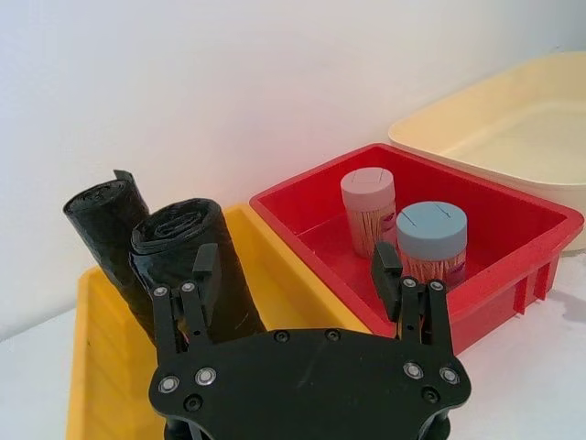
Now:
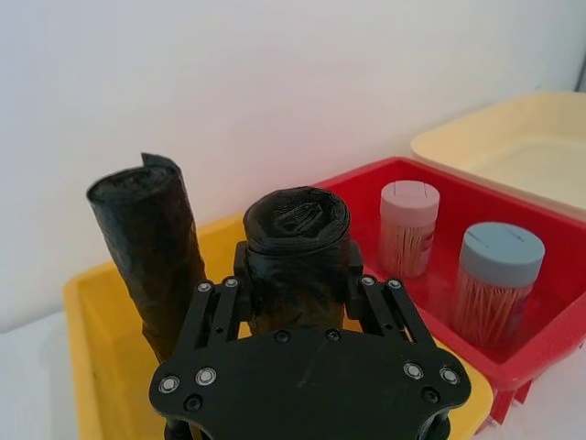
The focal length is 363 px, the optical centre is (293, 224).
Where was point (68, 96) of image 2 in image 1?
[72, 127]
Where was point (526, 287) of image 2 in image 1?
[453, 258]
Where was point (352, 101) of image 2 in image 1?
[331, 95]
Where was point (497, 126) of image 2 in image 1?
[494, 100]
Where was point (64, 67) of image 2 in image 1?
[65, 104]
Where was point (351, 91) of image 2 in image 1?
[328, 86]
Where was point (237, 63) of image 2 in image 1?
[211, 78]
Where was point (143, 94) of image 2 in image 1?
[132, 117]
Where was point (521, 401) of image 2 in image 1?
hidden
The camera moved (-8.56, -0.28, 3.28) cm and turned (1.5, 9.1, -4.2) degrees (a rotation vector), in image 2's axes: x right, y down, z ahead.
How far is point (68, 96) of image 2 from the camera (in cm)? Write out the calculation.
In image 1: (72, 127)
Lens distortion: small
With the camera's turn undone = (72, 127) rotated by (-1.5, -9.1, 4.2) degrees = (-5, 106)
Disparity in x = -5 − 68 = -73 px
Pixels from centre = -5 − 293 = -298 px
Depth = (focal length × move right − pixels from centre × move ahead) / disparity = (363 × (-8.56) − (-298) × 3.28) / (-73) = (-3107.28 − (-977.44)) / (-73) = -2129.84 / (-73) = 29.2 cm
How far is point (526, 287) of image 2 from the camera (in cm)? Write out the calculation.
In image 1: (453, 258)
Lens distortion: small
With the camera's turn undone = (453, 258) rotated by (-1.5, -9.1, 4.2) degrees = (386, 275)
Disparity in x = 386 − 526 = -140 px
Pixels from centre = 386 − 293 = 93 px
Depth = (focal length × move right − pixels from centre × move ahead) / disparity = (363 × (-8.56) − 93 × 3.28) / (-140) = (-3107.28 − 305.04) / (-140) = -3412.32 / (-140) = 24.4 cm
